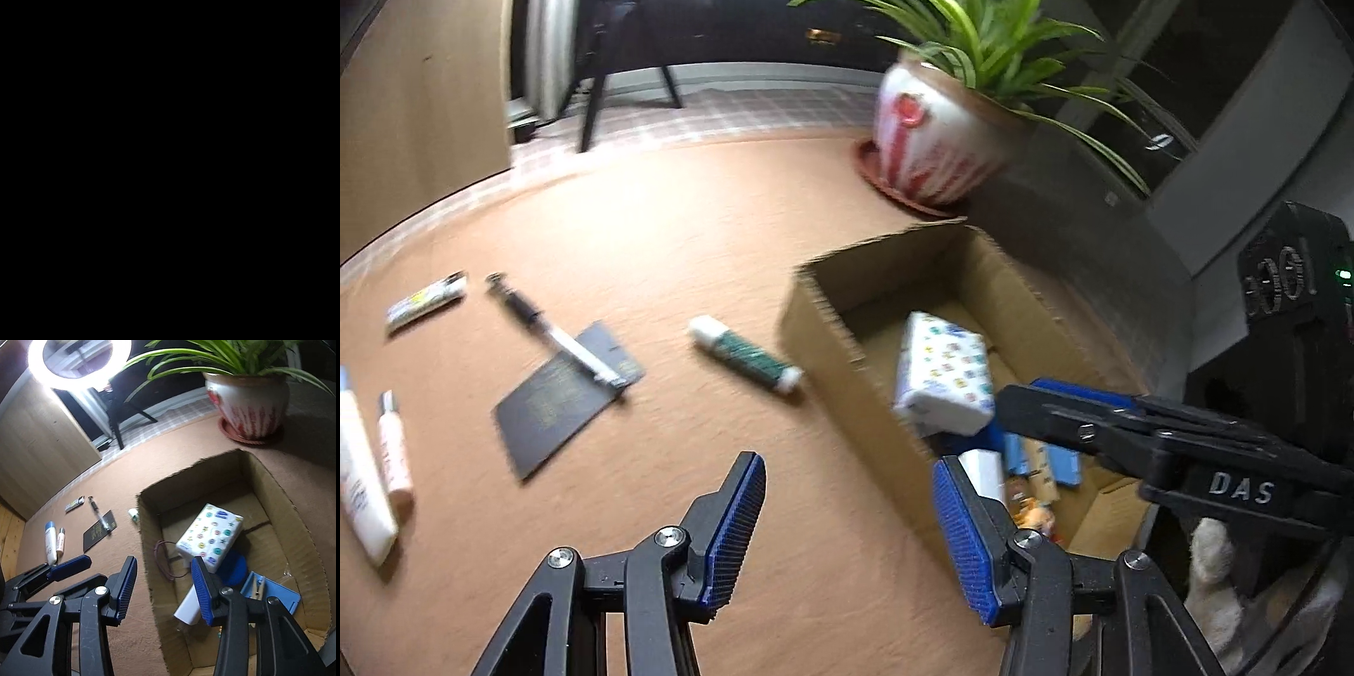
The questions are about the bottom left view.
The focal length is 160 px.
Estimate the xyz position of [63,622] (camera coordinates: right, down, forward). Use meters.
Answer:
(-0.051, 0.055, 0.050)

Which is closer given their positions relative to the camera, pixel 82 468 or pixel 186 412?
pixel 186 412

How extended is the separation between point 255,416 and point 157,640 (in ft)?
1.226

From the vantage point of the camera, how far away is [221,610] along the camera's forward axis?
6.4cm

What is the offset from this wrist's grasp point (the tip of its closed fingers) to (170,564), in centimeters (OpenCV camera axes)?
(0.6, 3.3, 8.7)

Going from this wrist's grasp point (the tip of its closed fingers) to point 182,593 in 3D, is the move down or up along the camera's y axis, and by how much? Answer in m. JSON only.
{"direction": "down", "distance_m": 0.067}

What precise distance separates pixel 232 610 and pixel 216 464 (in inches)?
7.41

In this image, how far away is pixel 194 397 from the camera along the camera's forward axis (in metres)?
0.478

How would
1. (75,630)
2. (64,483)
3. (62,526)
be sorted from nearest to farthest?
(75,630) → (62,526) → (64,483)

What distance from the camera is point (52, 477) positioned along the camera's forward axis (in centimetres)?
47.4

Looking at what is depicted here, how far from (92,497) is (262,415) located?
1.347 ft

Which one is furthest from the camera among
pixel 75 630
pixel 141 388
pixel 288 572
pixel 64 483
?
pixel 64 483

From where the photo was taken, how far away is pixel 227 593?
0.238 ft

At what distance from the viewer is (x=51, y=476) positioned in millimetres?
471

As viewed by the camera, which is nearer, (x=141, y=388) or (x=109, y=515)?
(x=109, y=515)

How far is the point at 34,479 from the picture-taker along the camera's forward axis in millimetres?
457

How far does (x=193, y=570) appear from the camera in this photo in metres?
0.110

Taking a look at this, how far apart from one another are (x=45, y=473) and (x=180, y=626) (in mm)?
627

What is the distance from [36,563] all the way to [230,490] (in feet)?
1.927

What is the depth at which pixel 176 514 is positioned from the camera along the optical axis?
0.822 ft

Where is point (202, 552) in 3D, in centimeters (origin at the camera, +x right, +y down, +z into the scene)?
(3.8, 4.7, 16.4)

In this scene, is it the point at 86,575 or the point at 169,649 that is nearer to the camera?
the point at 169,649

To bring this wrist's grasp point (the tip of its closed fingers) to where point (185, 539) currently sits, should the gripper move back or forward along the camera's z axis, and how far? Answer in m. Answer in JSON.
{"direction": "forward", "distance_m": 0.056}

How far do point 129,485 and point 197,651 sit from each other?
0.331 metres

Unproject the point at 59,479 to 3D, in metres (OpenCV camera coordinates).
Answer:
(-0.401, -0.112, 0.490)

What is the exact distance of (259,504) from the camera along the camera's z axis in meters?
0.202

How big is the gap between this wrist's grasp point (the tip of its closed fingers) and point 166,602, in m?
0.070
